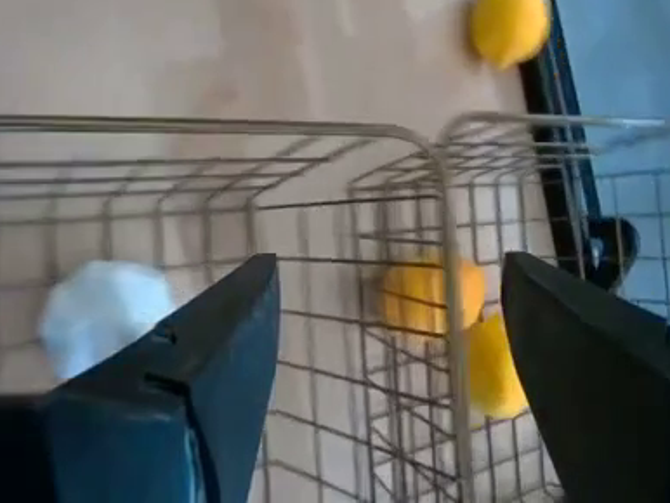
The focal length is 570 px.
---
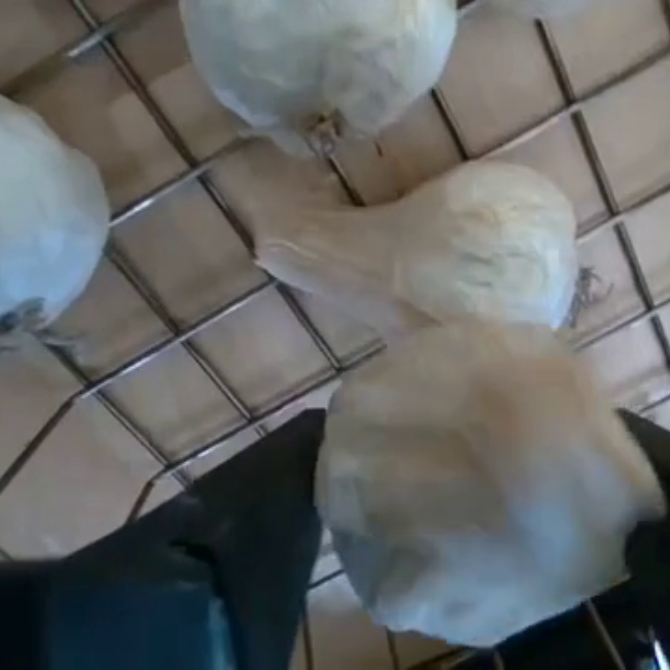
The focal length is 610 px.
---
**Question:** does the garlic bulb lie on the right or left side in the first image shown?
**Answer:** left

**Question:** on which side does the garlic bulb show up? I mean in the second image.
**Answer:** right

